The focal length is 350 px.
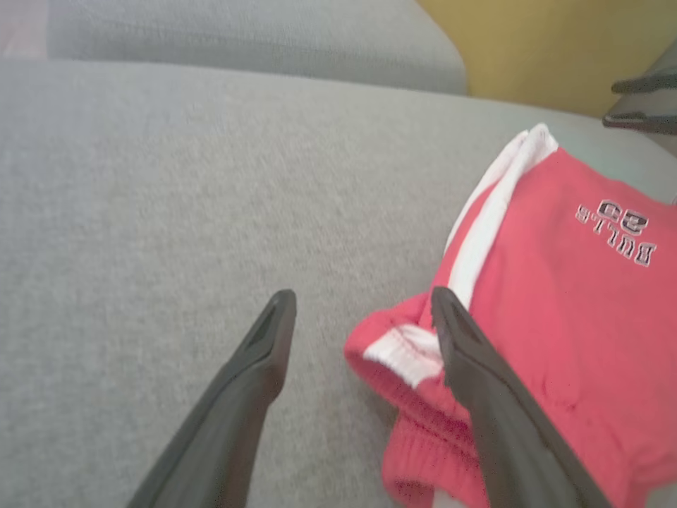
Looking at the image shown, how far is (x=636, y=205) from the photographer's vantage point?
0.824 ft

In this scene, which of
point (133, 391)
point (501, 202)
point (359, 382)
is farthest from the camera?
point (501, 202)

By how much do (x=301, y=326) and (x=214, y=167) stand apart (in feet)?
0.335

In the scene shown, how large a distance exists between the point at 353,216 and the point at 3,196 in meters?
0.157

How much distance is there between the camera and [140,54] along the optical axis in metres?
0.357

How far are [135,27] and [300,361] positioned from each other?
15.26 inches

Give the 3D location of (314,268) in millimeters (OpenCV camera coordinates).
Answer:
(-11, 7, 165)

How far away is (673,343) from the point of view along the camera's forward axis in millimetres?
170

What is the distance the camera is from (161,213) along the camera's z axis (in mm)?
164

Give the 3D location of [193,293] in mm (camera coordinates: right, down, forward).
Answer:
(-59, 16, 143)

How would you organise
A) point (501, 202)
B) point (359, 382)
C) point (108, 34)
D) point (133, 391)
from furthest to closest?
1. point (108, 34)
2. point (501, 202)
3. point (359, 382)
4. point (133, 391)

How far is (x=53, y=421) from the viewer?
10.7 centimetres

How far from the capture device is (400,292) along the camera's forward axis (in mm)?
169

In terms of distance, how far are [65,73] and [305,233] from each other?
0.612ft

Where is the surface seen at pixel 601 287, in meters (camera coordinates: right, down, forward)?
(0.153, 0.019, 0.187)

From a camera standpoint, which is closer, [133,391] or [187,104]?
[133,391]

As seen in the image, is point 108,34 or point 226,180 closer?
point 226,180

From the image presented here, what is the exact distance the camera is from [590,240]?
21.5cm

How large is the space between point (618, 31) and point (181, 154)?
25.37 inches

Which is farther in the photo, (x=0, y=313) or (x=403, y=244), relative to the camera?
(x=403, y=244)

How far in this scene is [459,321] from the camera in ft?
0.285

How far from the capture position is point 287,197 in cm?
18.9

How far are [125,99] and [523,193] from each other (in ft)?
0.815
